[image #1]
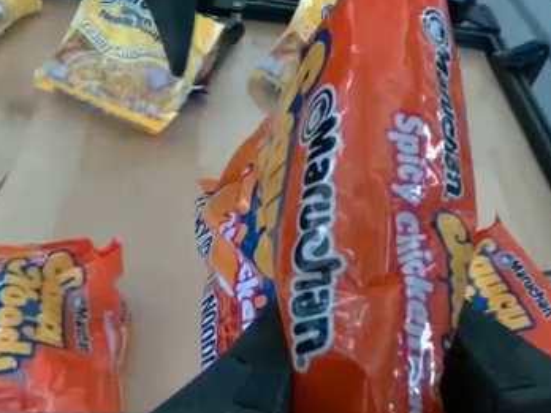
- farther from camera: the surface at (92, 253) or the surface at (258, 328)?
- The surface at (92, 253) sits farther back.
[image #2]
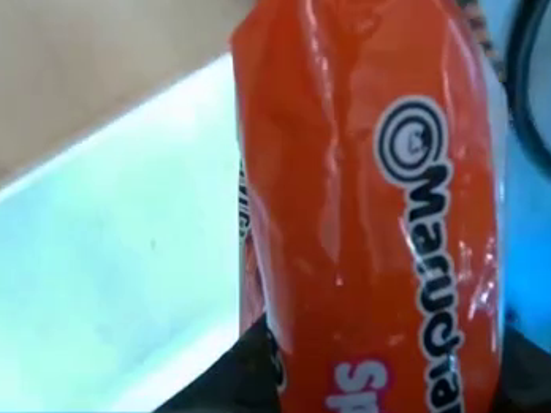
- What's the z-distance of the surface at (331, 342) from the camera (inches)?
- 2.5 inches or so.
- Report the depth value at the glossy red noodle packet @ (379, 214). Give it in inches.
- It's about 2.4 inches away.
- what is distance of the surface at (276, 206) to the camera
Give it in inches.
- Roughly 2.6 inches from the viewpoint.
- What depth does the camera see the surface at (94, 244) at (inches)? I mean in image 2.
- I'd say 10.2 inches.
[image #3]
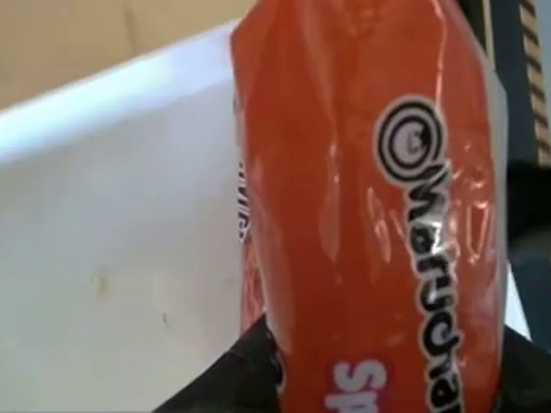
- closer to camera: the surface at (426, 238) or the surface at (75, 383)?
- The surface at (426, 238) is closer to the camera.
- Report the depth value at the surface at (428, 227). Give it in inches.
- I'd say 2.4 inches.
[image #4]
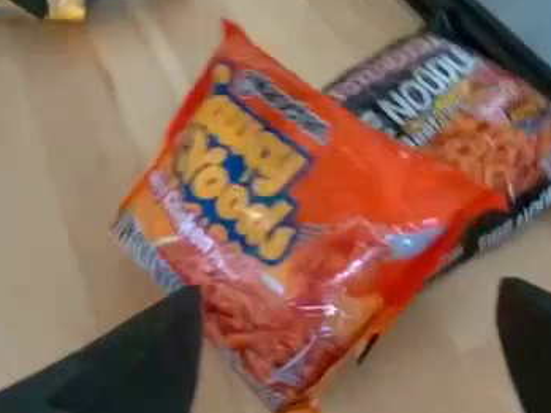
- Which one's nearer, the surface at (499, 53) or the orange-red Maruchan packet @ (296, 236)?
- The orange-red Maruchan packet @ (296, 236) is the nearer one.
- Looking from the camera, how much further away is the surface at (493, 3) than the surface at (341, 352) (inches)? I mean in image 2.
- My estimate is 46.9 inches.
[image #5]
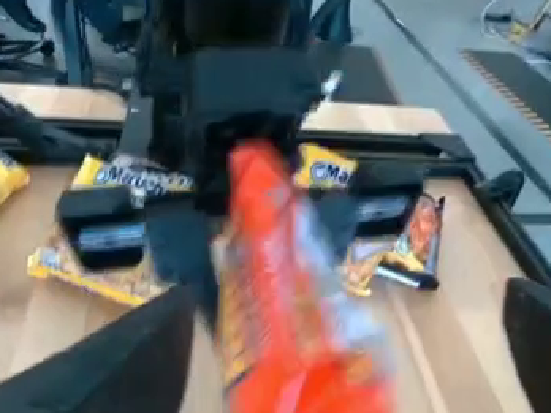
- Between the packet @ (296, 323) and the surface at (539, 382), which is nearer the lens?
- That would be the surface at (539, 382).
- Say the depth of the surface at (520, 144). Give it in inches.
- Roughly 92.4 inches from the viewpoint.
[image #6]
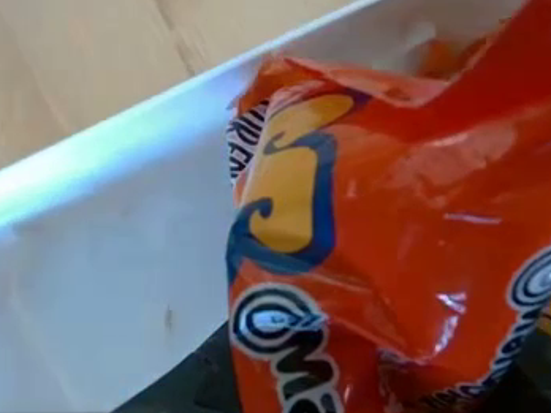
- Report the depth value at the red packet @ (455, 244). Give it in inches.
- Around 2.3 inches.
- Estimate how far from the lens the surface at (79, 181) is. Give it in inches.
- Around 6.6 inches.
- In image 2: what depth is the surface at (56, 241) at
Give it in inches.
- 9.9 inches from the camera.
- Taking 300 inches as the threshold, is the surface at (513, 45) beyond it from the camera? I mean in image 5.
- No.
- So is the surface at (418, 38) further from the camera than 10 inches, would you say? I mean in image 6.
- No.
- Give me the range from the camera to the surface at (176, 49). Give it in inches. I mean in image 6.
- The surface at (176, 49) sits about 6.8 inches away.
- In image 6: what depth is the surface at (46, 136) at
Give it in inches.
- I'd estimate 6.7 inches.
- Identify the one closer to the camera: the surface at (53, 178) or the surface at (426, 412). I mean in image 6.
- That would be the surface at (426, 412).
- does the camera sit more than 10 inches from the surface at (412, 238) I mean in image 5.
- Yes.
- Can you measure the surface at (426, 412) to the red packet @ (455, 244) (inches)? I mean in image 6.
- approx 1.0 inches
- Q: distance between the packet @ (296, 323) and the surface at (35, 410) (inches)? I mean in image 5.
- Roughly 2.9 inches in a straight line.
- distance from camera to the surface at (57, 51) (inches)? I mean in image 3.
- That's 6.4 inches.
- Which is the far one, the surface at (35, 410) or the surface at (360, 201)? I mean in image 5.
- Farther: the surface at (360, 201)
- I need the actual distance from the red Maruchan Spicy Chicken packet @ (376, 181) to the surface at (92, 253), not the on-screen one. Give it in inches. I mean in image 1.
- It comes to 11.3 inches.
